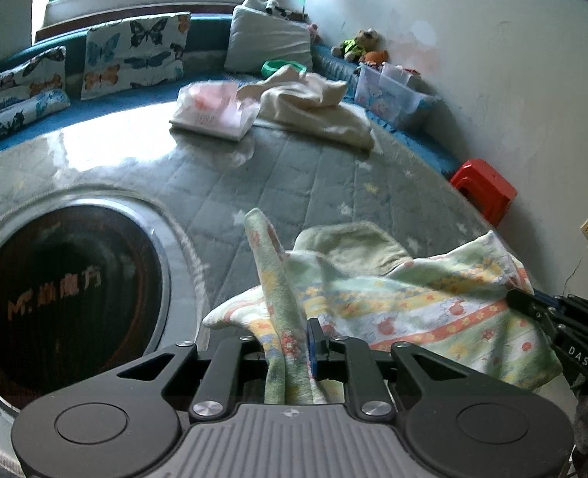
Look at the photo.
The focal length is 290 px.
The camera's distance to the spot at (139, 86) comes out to 1.26 metres.
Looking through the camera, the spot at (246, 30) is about 1.46 metres away.
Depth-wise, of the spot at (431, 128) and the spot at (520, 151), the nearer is the spot at (520, 151).
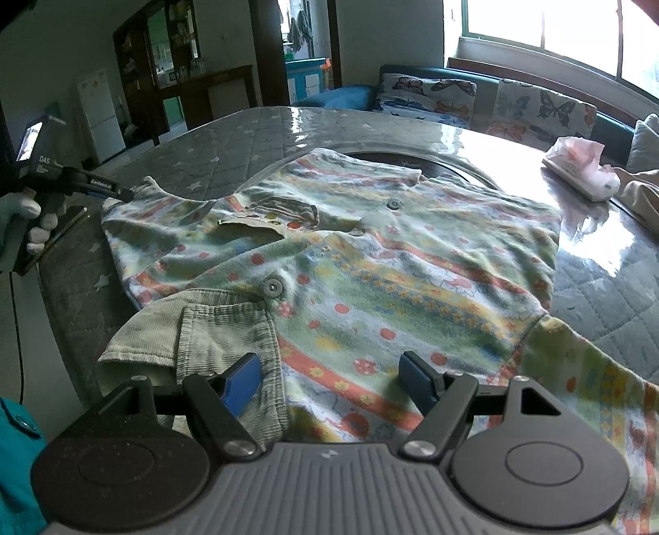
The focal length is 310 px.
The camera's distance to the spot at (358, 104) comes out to 1.58 metres.
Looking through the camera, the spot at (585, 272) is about 0.21 metres away.
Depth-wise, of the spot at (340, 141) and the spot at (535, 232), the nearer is the spot at (535, 232).
